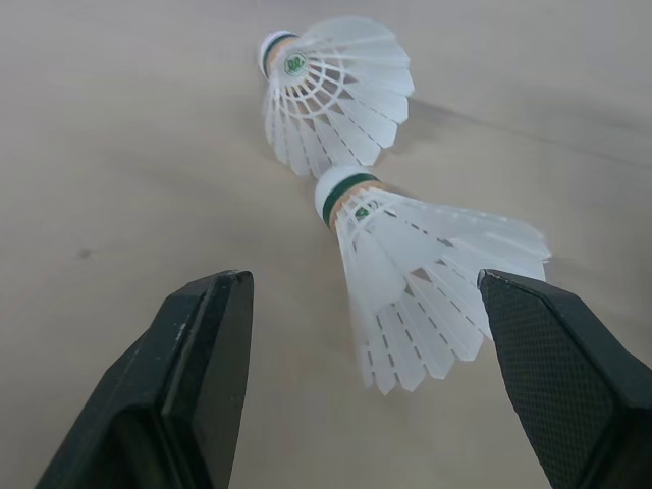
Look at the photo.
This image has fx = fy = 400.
1. whats closer to the camera the spot at pixel (382, 191) or the spot at pixel (331, 155)
the spot at pixel (382, 191)
2. distance camera the spot at pixel (296, 130)
Round it. Spell it out.
seventeen centimetres
3. how far away is the spot at pixel (229, 277) from the camera in this shot
Round it. Spell it out.
eight centimetres
4. Quick check: how far is the spot at pixel (296, 130) from the spot at pixel (229, 277)? Round it. Spell it out.
eleven centimetres
5. For this image, determine the depth of the spot at pixel (346, 69). Round it. Spell it out.
seventeen centimetres
6. Please tell me the depth of the spot at pixel (559, 355) as seen from the camera. Round it. Spell it out.
seven centimetres
7. What's the distance to the spot at pixel (458, 150) from the camera position? Round it. Spell it out.
eighteen centimetres
